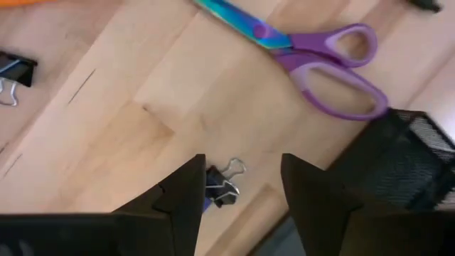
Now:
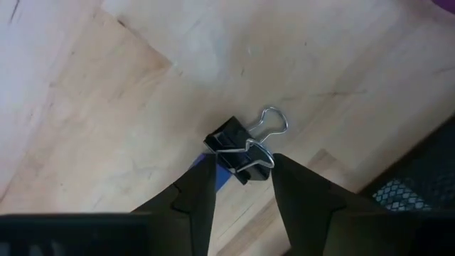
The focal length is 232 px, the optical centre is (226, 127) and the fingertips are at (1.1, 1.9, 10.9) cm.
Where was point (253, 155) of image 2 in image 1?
[226, 188]
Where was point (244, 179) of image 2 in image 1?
[219, 204]
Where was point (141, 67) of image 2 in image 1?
[155, 135]
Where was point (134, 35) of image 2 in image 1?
[152, 116]
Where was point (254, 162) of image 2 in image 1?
[226, 193]
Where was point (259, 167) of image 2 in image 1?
[229, 196]
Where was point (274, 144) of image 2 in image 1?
[237, 181]
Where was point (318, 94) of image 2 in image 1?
[262, 151]
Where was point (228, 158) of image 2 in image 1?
[210, 191]
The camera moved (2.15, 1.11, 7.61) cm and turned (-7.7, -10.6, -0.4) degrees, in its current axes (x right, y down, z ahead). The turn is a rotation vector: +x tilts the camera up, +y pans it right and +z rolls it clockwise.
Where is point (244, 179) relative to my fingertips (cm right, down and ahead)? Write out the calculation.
In image 1: (219, 204)
Lens distortion: small, but the parallax is too slight for a reliable depth
Depth ≈ 12.5 cm
Right of the camera = (x - centre x) · depth / focal length = (244 - 226) · 12.5 / 232 = 1.0 cm
Down from the camera = (y - centre y) · depth / focal length = (179 - 127) · 12.5 / 232 = 2.8 cm
Offset = (right, down, depth) - fingertips = (1.0, 2.8, 12.5) - (1.1, 1.9, 10.9) = (-0.1, 0.9, 1.6) cm
Would closing now pinch that exact spot? maybe
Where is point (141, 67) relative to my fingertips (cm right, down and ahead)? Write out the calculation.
In image 1: (155, 135)
Lens distortion: small
Corrected for the turn = (155, 135) rotated by (7.7, 10.6, 0.4) degrees = (200, 104)
Shift in x = 200 - 141 = 59 px
Pixels from centre = 200 - 226 = -26 px
Depth = (focal length · move right - pixels from centre · move ahead) / shift = (232 · 2.15 - (-26) · 7.61) / 59 = (498.8 - (-197.86)) / 59 = 696.66 / 59 = 11.8 cm
Right of the camera = (x - centre x) · depth / focal length = (141 - 226) · 11.8 / 232 = -4.3 cm
Down from the camera = (y - centre y) · depth / focal length = (67 - 127) · 11.8 / 232 = -3.1 cm
Offset = (right, down, depth) - fingertips = (-4.3, -3.1, 11.8) - (1.1, 1.9, 10.9) = (-5.4, -5.0, 0.9) cm
Would closing now pinch that exact spot? no
